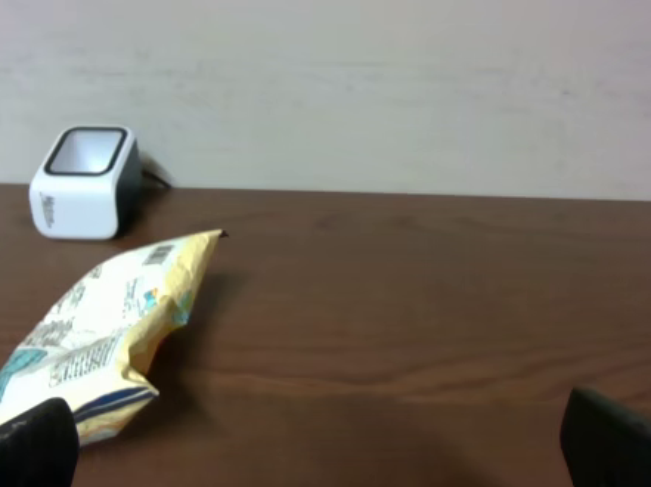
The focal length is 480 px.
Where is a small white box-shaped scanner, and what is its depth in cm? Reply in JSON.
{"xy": [87, 177], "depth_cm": 47.1}
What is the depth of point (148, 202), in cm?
57.5
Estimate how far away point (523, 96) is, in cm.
54.1
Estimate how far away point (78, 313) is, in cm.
31.9
